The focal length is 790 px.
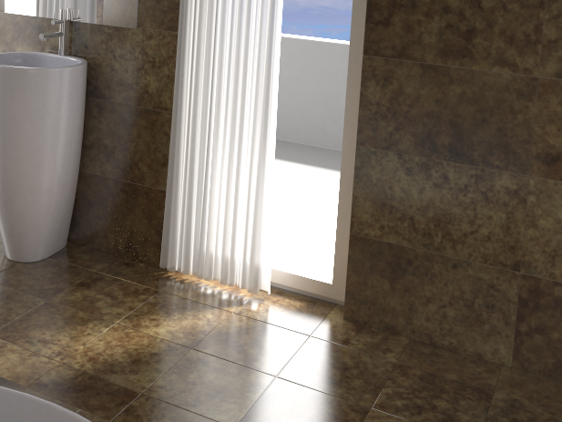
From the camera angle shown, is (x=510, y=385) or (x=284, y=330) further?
(x=284, y=330)

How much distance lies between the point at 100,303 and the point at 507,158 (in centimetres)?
168

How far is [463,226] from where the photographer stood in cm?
310

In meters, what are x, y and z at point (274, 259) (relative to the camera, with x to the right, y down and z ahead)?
(-0.03, 0.22, 3.98)

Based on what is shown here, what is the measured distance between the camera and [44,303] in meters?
3.28

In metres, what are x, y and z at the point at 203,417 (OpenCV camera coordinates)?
(-0.25, 0.62, 2.69)

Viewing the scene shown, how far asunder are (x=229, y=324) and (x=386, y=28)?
4.26 feet

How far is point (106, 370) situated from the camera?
2.88m

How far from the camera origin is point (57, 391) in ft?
8.98

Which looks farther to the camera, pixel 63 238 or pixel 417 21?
pixel 63 238

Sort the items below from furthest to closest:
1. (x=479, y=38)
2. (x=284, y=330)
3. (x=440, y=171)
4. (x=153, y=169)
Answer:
(x=153, y=169)
(x=284, y=330)
(x=440, y=171)
(x=479, y=38)

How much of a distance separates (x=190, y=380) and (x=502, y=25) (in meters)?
1.64

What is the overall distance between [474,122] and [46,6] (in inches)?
78.9

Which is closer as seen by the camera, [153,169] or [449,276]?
[449,276]

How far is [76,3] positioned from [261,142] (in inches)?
43.7

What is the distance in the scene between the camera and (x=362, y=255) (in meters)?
3.30

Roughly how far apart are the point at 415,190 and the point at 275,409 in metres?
0.95

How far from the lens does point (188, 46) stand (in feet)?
10.9

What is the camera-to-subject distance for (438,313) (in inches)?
128

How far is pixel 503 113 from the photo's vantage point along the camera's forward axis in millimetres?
2921

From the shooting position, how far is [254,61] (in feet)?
10.6

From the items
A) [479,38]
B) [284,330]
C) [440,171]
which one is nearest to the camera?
[479,38]

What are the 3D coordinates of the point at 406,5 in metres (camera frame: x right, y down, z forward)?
(0.48, -0.76, 2.93)
